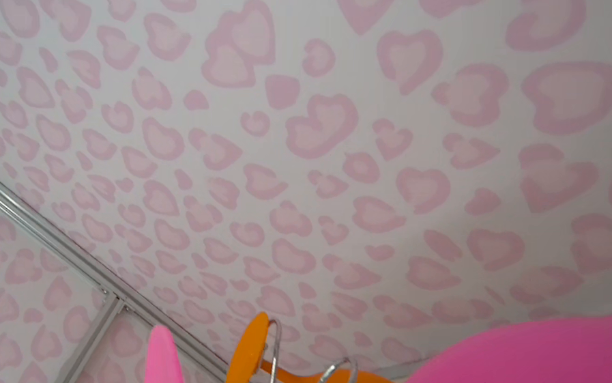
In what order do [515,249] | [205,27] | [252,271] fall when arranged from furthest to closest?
[252,271] > [515,249] > [205,27]

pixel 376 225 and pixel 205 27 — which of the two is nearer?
pixel 205 27

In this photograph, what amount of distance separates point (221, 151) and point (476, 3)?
334 mm

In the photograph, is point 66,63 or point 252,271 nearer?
point 66,63

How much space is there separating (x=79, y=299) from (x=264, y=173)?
522 millimetres

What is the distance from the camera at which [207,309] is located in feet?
2.93

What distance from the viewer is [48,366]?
2.548ft

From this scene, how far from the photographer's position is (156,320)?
0.94 metres

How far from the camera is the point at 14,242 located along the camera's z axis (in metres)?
0.82

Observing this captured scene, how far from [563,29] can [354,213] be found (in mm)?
283

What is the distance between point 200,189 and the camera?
2.290ft

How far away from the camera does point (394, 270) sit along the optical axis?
68.7 cm

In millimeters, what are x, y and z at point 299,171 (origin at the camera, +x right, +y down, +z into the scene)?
(-16, -23, 626)

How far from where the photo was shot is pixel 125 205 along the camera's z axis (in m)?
0.77

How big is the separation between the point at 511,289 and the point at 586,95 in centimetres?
25.3

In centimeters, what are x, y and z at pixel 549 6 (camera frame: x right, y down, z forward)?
(18.9, -14.1, 45.1)

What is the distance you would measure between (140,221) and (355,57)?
0.47m

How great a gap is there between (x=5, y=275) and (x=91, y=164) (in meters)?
0.30

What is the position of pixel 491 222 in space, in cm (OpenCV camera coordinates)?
(19.9, 3.5, 59.6)

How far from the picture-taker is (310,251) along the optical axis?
2.328ft

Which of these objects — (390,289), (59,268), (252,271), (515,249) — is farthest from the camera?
(59,268)

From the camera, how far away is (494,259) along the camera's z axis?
62.8cm

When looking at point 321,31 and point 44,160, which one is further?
point 44,160
